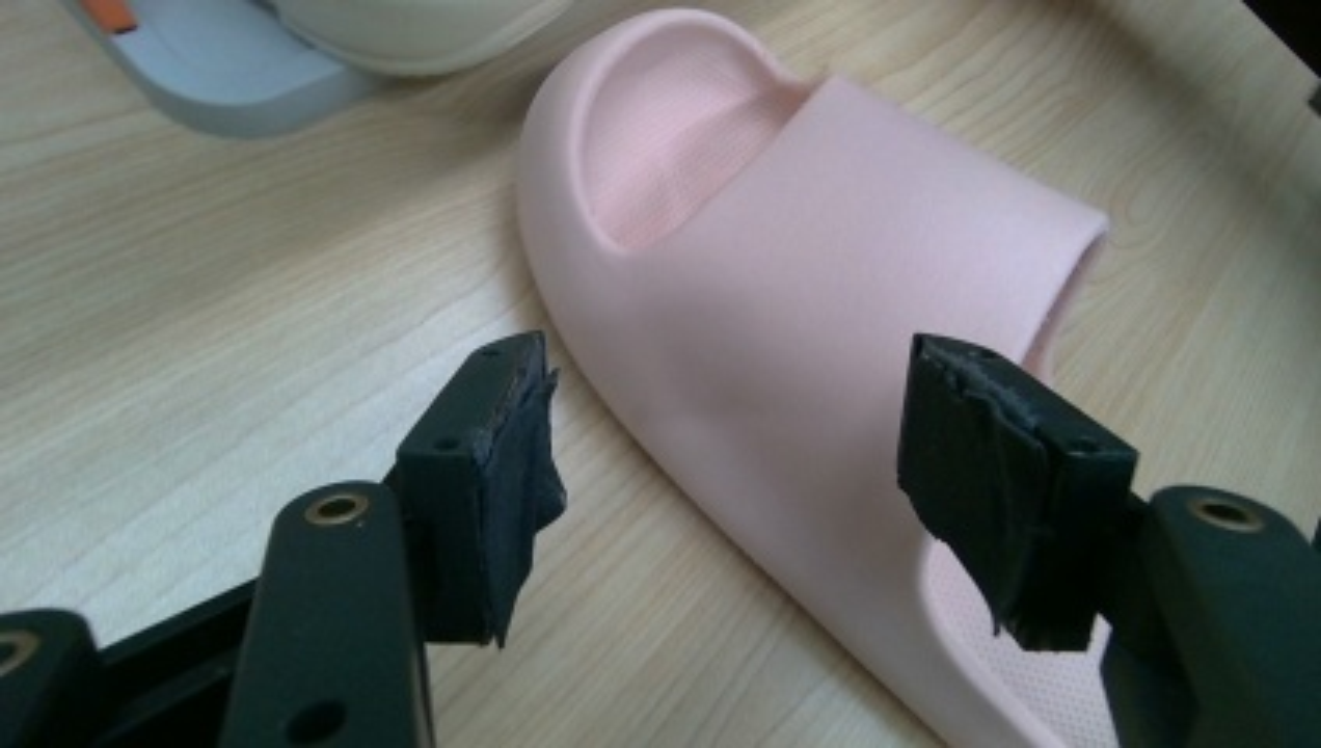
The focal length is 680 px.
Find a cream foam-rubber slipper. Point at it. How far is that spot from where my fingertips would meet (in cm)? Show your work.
Where the fingertips would meet: at (721, 386), depth ≈ 11.2 cm
Cream foam-rubber slipper: at (767, 225), depth ≈ 14.9 cm
Ahead = object depth - fingertip depth = 14.9 - 11.2 = 3.7 cm
Right of the fingertips ≈ 1.4 cm
Down from the fingertips ≈ -3.5 cm
Total distance = sqrt(ahead^2 + right^2 + down^2) = sqrt(3.7^2 + 1.4^2 + (-3.5)^2) = 5.3 cm
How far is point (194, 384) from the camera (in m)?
0.15
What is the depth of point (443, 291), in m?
0.18
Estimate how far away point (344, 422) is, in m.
0.16
